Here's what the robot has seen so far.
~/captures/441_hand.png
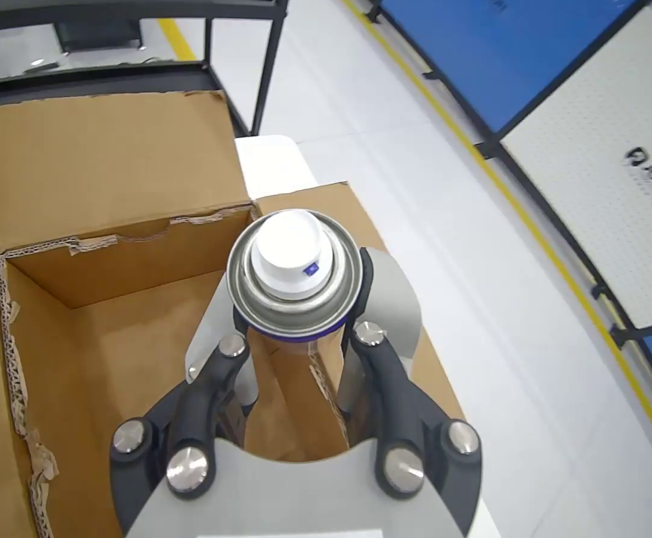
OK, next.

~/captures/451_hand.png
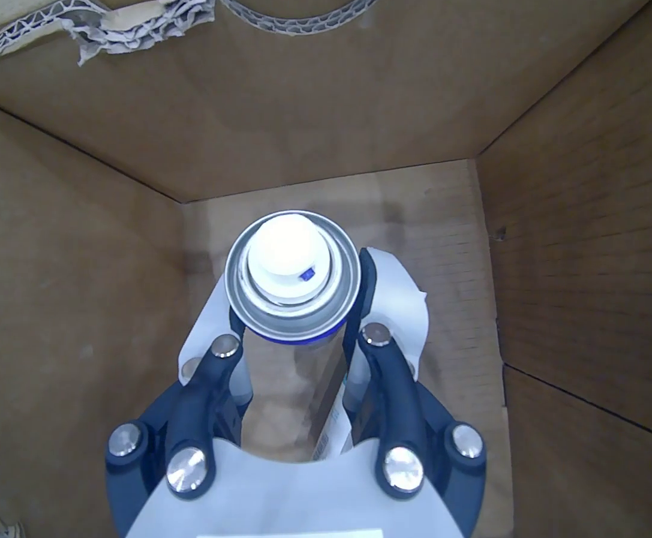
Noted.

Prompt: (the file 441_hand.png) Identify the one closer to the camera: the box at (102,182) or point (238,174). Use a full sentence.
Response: Looking at the box at (102,182) and point (238,174), what sits nearer the lens is the box at (102,182).

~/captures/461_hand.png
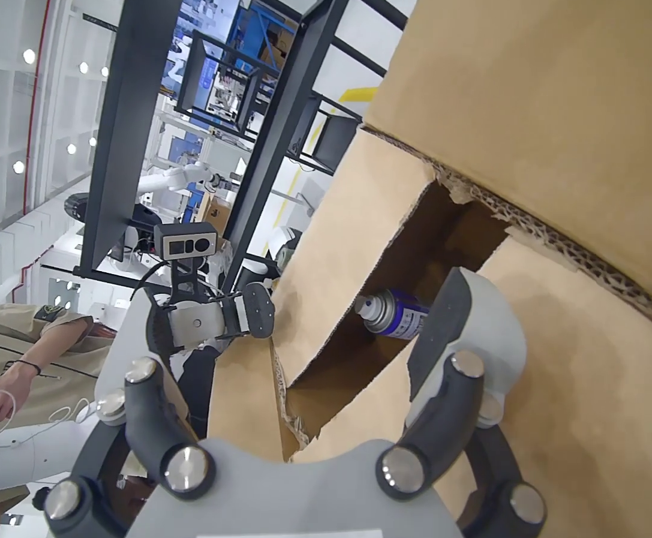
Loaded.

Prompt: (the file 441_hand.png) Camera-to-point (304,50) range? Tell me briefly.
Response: From the lens, point (304,50) is about 1801 millimetres away.

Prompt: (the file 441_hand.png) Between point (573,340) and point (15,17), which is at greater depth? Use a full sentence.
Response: In terms of distance to the camera, between point (573,340) and point (15,17) the larger belongs to point (573,340).

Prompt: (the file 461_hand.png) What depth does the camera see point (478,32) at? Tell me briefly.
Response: The distance from the camera to point (478,32) is 154 millimetres.

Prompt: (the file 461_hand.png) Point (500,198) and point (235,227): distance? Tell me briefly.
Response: The Euclidean distance from point (500,198) to point (235,227) measures 753 millimetres.

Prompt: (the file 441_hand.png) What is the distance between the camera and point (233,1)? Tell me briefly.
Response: Along the camera's viewing axis, point (233,1) is 479 millimetres out.

